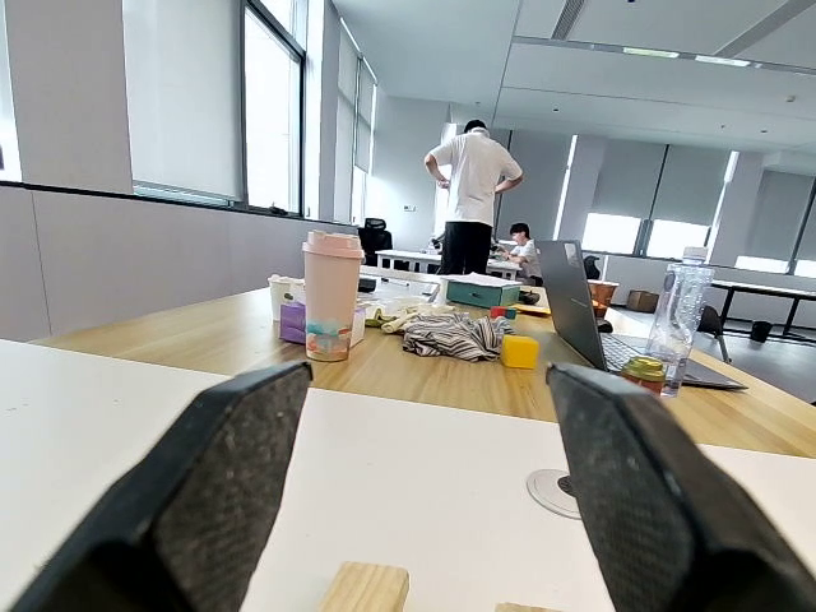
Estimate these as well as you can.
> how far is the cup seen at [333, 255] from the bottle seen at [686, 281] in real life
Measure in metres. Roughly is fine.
0.49 m.
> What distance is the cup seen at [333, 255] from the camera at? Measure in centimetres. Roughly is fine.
49 cm.
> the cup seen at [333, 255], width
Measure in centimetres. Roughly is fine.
7 cm.
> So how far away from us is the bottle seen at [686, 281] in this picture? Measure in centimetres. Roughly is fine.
55 cm.
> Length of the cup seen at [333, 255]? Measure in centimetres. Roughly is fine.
17 cm.
